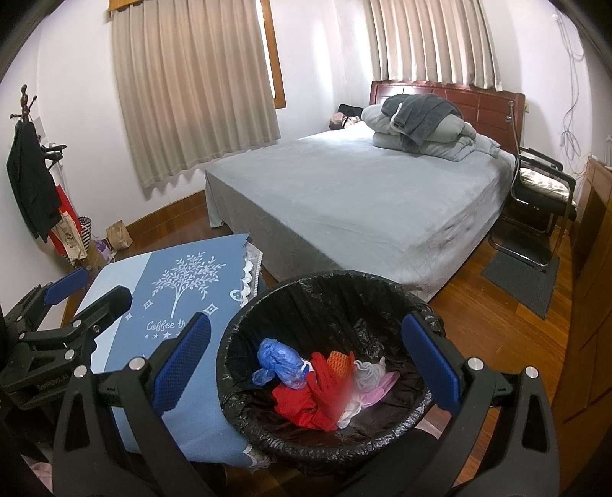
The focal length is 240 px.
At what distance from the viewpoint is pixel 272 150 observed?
1.687 metres

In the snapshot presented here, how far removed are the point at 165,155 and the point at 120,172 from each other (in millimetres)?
491

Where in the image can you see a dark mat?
[520, 279]

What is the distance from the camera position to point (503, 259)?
1030mm

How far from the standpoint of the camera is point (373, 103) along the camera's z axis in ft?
7.507

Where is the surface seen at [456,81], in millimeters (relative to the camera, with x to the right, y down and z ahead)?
(1359, -1547, 1373)

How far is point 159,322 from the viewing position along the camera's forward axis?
40.6 centimetres

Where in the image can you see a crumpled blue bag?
[279, 358]

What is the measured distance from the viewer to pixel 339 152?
1453mm

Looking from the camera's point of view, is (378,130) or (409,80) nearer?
(378,130)

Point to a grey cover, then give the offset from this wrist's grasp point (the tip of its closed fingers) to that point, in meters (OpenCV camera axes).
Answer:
[363, 191], offset (0.213, -0.262, 0.725)

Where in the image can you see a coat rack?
[24,104]

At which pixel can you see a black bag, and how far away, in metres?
(325, 283), 0.435 metres

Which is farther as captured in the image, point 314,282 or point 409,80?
point 409,80

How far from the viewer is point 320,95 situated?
245.2 centimetres

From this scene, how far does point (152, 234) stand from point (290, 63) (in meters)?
2.398

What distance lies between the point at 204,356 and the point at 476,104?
2.437 meters

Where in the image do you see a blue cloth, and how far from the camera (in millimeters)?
[184,279], 510 millimeters

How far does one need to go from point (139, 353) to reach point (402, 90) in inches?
111.54

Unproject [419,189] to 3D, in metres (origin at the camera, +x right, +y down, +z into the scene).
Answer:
(0.446, -0.246, 0.834)

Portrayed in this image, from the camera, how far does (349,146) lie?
156.7 cm

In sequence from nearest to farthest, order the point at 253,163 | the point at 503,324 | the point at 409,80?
the point at 503,324 < the point at 253,163 < the point at 409,80

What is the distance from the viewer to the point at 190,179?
2.060 meters
